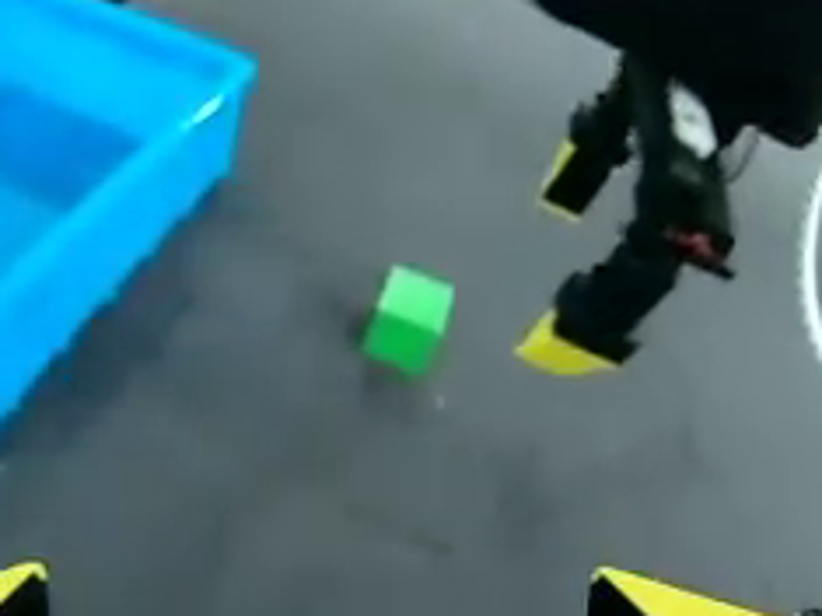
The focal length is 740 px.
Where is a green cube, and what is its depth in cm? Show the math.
Position in the image: (407, 327)
Endpoints: (394, 364), (425, 279)
Size in pixels = sqrt((425 - 394)^2 + (364 - 279)^2) = 90 px
Real size ≈ 4.1 cm
Distance from the camera = focal length * real size / size in pixels = 740 * 4.1 / 90 = 33.7 cm
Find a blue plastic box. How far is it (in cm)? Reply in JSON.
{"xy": [26, 134], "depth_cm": 37.8}
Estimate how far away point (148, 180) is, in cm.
29.9
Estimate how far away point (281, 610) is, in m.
0.248
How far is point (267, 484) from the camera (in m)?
0.280
